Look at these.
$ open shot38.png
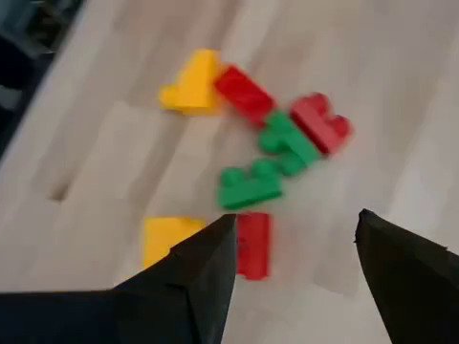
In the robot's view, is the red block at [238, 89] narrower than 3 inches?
yes

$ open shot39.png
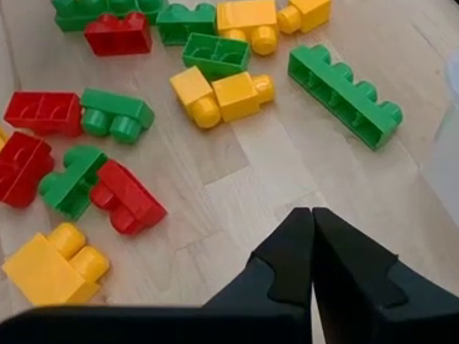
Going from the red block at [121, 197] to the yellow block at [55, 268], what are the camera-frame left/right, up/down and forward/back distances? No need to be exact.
2 inches left, 2 inches down, 1 inch back

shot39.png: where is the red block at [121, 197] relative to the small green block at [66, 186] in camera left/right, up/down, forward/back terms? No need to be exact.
2 inches right, 0 inches down, 0 inches back

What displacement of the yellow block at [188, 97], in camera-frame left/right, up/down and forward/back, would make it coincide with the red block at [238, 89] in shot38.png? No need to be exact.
2 inches right, 0 inches up, 0 inches back

